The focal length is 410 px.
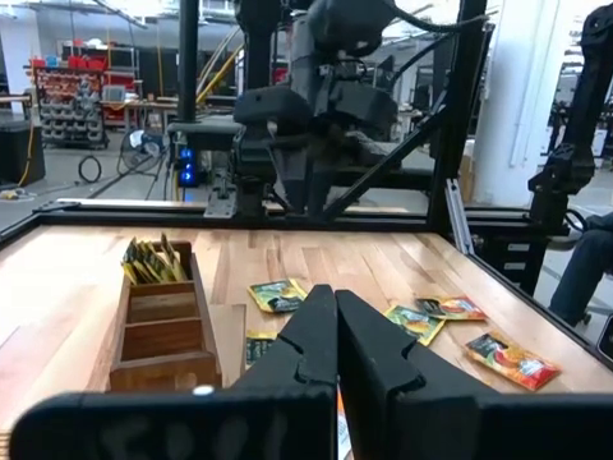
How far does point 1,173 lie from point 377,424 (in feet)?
14.30

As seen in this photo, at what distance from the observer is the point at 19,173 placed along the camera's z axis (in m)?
3.53

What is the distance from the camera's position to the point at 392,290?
20.42 inches

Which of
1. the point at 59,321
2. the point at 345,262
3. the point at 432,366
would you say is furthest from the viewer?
the point at 345,262

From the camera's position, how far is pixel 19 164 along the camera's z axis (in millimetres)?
3512

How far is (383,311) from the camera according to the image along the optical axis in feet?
1.56

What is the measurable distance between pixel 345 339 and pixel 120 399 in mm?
55

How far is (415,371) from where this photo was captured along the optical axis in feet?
0.21

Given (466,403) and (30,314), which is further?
(30,314)

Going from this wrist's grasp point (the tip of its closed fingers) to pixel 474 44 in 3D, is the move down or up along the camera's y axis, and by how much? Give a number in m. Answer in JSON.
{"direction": "up", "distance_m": 0.309}

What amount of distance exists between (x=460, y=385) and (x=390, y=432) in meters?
0.01

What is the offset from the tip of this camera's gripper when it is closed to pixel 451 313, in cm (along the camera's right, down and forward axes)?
(15.9, 7.7, 36.9)

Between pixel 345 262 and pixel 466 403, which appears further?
pixel 345 262

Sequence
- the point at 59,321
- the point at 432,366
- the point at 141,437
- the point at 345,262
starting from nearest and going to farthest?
the point at 141,437 < the point at 432,366 < the point at 59,321 < the point at 345,262

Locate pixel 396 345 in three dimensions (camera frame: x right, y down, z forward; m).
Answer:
(0.016, 0.020, 0.073)

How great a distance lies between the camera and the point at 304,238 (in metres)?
0.67

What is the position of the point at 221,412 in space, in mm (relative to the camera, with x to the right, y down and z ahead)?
(-7, 16, 36)

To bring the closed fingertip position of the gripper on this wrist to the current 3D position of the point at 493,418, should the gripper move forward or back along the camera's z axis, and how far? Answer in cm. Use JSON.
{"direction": "back", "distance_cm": 7.2}

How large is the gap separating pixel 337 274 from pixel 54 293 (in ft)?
1.12

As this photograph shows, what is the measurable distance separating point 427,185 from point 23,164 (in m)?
3.87

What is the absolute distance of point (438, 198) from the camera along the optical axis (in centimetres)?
73.4

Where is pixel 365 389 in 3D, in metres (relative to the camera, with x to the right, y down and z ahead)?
(0.011, 0.028, 0.073)

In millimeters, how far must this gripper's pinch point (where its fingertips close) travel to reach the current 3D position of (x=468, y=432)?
70

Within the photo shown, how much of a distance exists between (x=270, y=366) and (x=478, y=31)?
28.06 inches

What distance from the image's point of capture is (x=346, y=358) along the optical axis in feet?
0.28

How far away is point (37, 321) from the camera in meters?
0.41

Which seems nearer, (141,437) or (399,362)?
(141,437)
